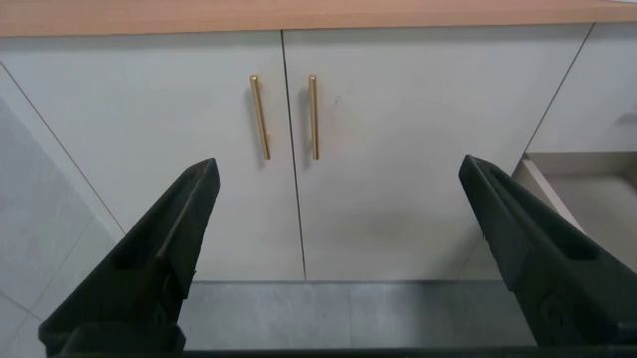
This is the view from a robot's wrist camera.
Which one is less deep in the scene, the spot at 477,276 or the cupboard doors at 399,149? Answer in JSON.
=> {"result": "cupboard doors at 399,149"}
